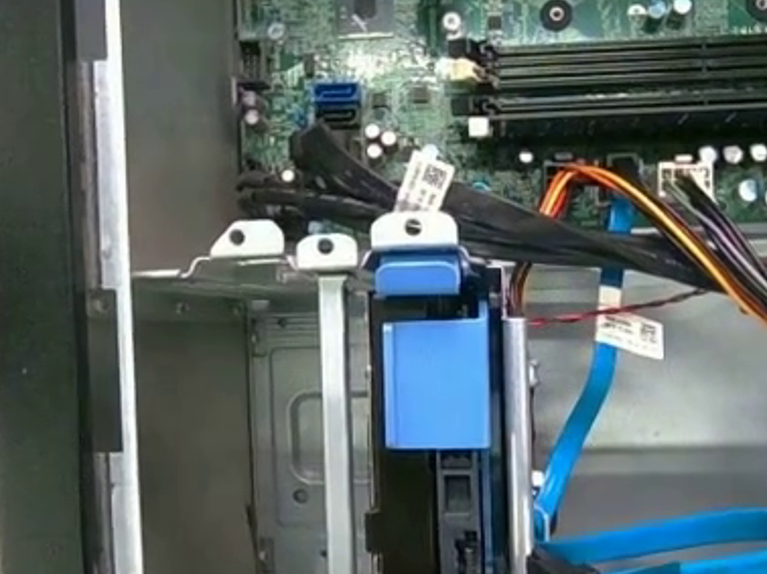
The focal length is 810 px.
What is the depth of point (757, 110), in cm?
27.6
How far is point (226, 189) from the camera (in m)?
0.28
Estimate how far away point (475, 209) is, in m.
0.24
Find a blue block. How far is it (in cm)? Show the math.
Position in the image: (433, 357)
Opposite edges: (435, 321), (439, 448)
Span in the image = √((439 - 435)² + (448 - 321)²) = 127 px
Real span ≈ 2.6 cm
Depth = focal length · real span / span in the image = 810 · 2.6 / 127 = 16.6 cm
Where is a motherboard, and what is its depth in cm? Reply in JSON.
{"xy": [520, 9], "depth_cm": 30.1}
